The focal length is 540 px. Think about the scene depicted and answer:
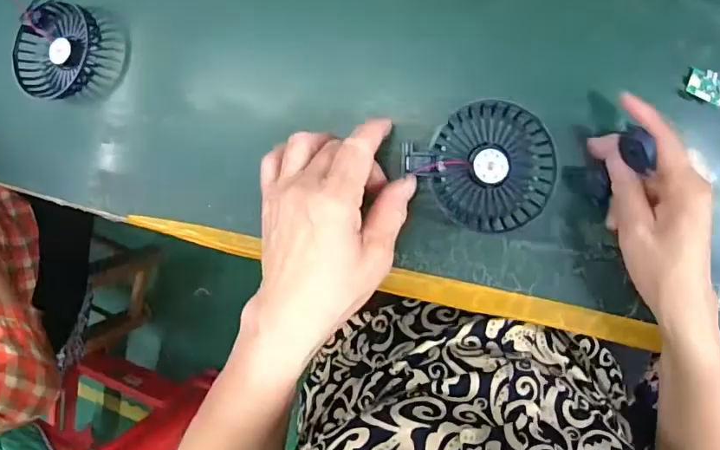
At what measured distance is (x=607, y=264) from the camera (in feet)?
1.216

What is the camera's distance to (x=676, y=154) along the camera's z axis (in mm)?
289

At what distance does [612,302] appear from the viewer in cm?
37.4

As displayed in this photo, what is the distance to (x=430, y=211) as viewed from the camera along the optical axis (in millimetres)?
385

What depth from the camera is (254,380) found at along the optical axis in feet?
1.044

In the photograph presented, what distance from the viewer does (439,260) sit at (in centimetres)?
38.7

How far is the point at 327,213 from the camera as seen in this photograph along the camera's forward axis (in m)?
0.296

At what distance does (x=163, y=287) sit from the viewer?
1197 mm

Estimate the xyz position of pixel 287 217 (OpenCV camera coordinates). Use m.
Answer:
(-0.042, -0.005, 0.308)

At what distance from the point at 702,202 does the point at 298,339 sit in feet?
0.872

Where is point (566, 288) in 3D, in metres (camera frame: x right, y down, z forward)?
(0.156, 0.047, 0.378)

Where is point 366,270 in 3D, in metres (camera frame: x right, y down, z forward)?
(0.004, 0.027, 0.313)

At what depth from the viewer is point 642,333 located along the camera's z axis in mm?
376

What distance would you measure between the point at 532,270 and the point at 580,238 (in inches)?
1.70
